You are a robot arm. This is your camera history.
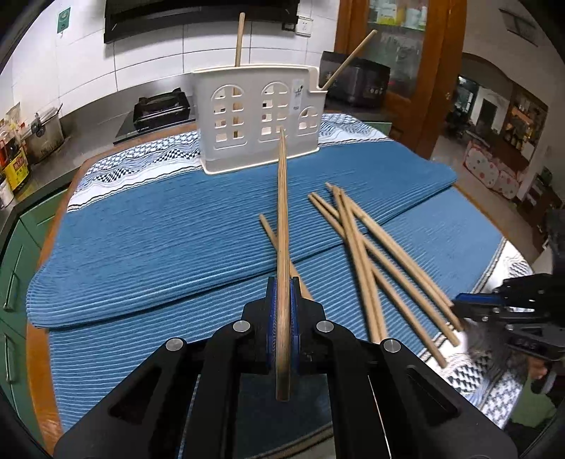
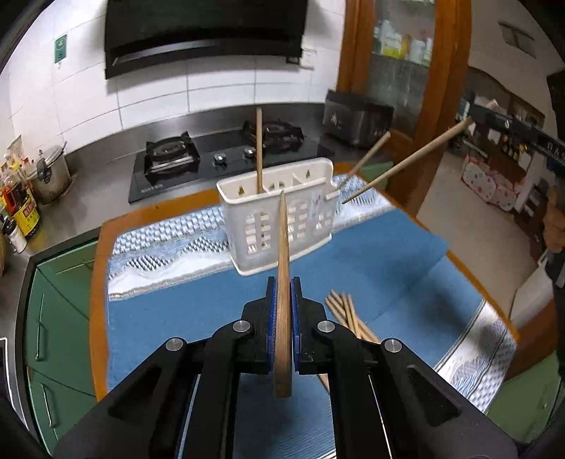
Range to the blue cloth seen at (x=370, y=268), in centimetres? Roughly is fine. 37
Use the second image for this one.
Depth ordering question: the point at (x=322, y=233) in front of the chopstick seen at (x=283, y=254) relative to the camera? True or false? False
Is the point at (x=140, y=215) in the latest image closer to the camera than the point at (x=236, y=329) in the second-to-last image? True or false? False
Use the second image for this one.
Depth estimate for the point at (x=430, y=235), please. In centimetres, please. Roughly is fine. 43
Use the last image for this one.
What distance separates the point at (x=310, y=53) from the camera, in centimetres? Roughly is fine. 88
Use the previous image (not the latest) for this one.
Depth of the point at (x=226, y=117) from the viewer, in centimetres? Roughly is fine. 23
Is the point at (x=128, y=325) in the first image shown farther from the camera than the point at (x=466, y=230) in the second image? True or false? False
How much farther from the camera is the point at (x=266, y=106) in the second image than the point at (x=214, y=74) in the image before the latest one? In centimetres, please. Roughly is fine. 79
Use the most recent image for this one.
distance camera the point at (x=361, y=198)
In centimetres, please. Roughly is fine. 53
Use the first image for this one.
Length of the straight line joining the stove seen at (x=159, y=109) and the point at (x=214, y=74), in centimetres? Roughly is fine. 58
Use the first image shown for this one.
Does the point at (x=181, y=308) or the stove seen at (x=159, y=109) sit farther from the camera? stove seen at (x=159, y=109)
